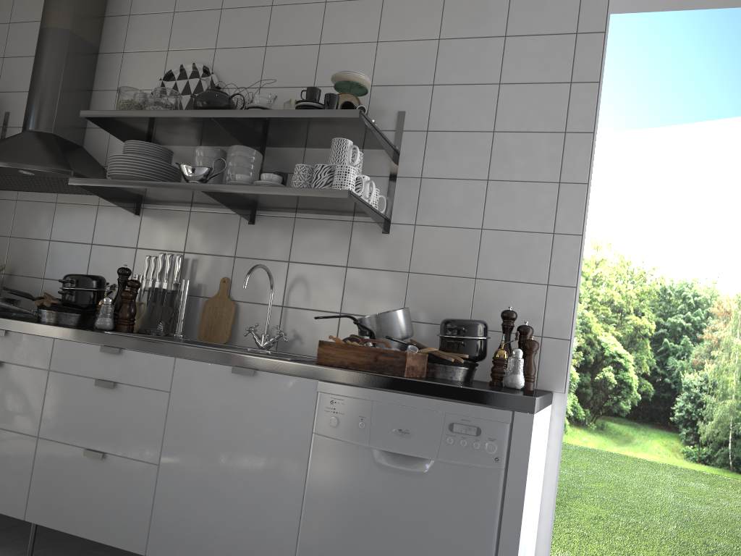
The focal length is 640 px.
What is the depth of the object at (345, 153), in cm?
231.6
